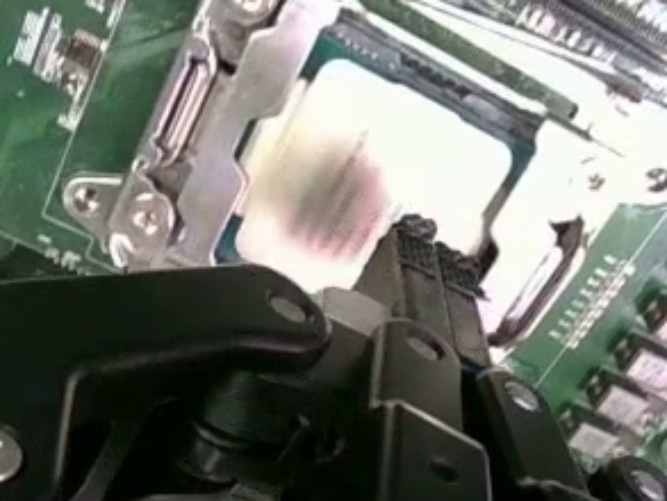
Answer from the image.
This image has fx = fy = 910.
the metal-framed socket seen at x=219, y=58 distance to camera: 6.4 in
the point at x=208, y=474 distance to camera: 4.2 in
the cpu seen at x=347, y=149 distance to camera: 6.5 in
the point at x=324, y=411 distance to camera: 4.3 in
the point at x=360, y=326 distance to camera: 5.1 in
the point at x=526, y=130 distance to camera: 6.5 in
